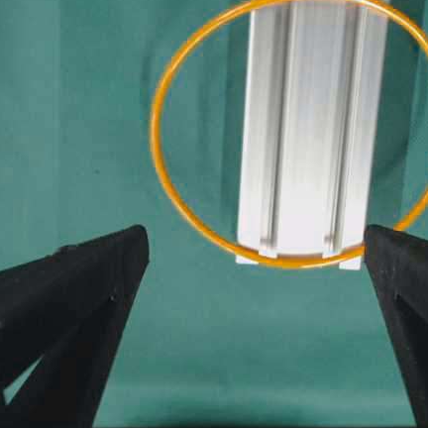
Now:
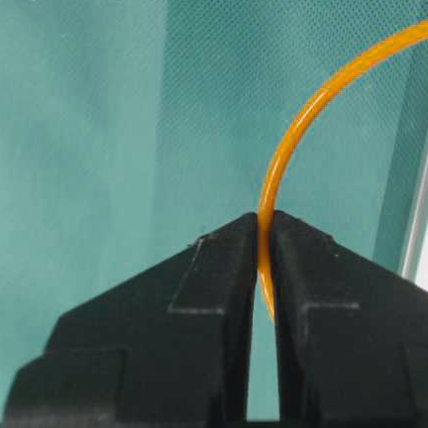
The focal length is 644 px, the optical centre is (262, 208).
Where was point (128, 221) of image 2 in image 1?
[45, 171]
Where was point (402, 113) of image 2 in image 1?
[228, 75]
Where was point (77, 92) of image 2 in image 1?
[0, 77]
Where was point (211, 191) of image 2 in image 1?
[103, 143]
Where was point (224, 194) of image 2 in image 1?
[112, 144]
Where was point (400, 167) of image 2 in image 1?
[233, 114]
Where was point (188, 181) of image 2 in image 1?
[86, 137]
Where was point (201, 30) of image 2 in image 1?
[84, 27]
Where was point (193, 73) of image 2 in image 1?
[81, 58]
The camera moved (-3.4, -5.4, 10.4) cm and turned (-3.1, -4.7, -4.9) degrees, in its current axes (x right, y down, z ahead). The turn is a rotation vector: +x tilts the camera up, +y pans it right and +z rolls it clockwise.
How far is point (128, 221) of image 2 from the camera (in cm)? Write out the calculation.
Same point in image 1: (45, 171)
Lens distortion: small
With the camera's turn undone = (45, 171) rotated by (3.1, 4.7, 4.9) degrees = (107, 121)
Shift in y = 121 - 221 = -100 px
Pixels from centre = 121 - 208 = -87 px
Depth = (focal length * move down - pixels from centre * move ahead) / shift = (644 * (-5.4) - (-87) * 10.4) / (-100) = (-3477.6 - (-904.8)) / (-100) = -2572.8 / (-100) = 25.7 cm
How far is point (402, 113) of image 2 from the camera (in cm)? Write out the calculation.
Same point in image 1: (228, 75)
Lens distortion: small
With the camera's turn undone = (228, 75) rotated by (3.1, 4.7, 4.9) degrees = (294, 38)
Shift in x = 294 - 402 = -108 px
Pixels from centre = 294 - 262 = 32 px
Depth = (focal length * move right - pixels from centre * move ahead) / shift = (644 * (-3.4) - 32 * 10.4) / (-108) = (-2189.6 - 332.8) / (-108) = -2522.4 / (-108) = 23.4 cm
